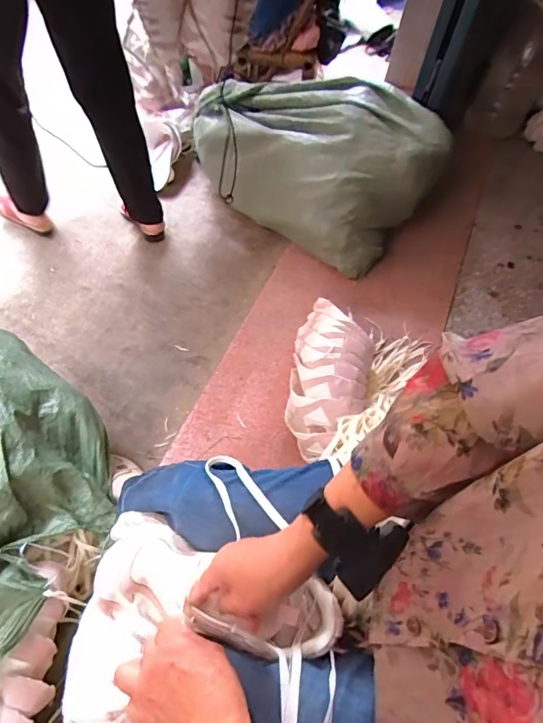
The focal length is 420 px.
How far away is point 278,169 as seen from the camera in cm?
109.5

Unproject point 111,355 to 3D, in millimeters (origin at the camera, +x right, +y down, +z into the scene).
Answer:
(-416, -16, 1084)

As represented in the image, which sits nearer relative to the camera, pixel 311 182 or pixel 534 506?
pixel 534 506

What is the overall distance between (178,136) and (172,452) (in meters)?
1.140

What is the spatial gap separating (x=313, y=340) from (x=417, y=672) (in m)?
0.678

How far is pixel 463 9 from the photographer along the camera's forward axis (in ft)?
3.311

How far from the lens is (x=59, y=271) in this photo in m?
1.248

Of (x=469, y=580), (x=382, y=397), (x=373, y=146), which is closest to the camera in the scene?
(x=469, y=580)

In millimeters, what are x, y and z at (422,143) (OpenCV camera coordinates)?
(386, -560, 1070)

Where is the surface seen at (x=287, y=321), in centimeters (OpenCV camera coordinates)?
(4.3, -10.9, 113.3)

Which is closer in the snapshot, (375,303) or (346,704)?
(346,704)

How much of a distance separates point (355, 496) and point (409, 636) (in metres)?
0.115

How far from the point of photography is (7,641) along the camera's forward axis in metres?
0.572

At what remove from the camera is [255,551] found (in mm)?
354

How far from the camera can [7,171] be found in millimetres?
1116

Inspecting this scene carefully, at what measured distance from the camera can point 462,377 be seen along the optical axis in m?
0.293

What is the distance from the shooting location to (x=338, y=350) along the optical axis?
897mm

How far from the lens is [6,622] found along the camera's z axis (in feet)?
1.906

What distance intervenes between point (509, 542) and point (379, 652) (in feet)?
0.523

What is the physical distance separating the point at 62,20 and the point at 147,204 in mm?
444

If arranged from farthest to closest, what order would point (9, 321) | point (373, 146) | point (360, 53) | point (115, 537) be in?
point (360, 53)
point (9, 321)
point (373, 146)
point (115, 537)

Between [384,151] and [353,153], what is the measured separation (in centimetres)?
7.8

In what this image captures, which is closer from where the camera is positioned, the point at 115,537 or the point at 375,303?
the point at 115,537
